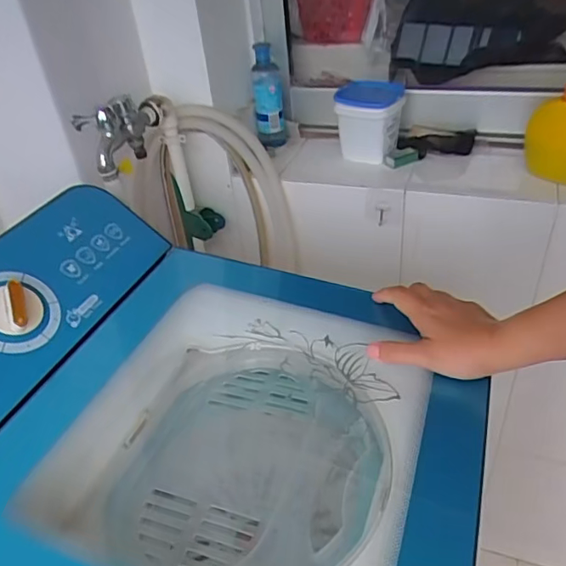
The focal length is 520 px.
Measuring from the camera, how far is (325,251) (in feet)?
2.92

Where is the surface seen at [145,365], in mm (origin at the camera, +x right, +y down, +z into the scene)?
(-157, 94, 599)

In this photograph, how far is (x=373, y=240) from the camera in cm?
83.4

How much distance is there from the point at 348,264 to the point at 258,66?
354 mm

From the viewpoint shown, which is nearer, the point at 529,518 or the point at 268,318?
the point at 268,318

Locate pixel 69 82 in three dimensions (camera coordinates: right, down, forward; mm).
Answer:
(-353, -332, 865)

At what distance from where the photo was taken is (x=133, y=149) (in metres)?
0.70

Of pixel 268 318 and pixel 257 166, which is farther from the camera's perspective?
pixel 257 166

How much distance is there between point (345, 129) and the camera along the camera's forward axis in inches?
31.50

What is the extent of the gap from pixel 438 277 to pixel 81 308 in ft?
1.84

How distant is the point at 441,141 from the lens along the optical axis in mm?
817

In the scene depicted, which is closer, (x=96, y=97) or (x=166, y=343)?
(x=166, y=343)

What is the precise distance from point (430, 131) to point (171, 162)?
42.2 cm

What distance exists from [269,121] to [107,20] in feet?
0.94

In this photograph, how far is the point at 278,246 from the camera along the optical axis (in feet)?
2.98

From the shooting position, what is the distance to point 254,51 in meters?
0.84

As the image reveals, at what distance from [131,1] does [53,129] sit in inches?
9.02

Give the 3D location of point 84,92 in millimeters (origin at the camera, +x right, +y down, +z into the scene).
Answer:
(-331, -318, 873)

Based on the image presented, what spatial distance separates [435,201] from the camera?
2.422ft

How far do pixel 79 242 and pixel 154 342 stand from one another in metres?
0.14

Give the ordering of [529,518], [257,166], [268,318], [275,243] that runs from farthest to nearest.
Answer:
[529,518]
[275,243]
[257,166]
[268,318]

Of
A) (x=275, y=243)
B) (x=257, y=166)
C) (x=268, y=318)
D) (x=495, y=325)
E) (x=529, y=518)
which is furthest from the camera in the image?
(x=529, y=518)

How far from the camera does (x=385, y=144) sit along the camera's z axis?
2.673 ft
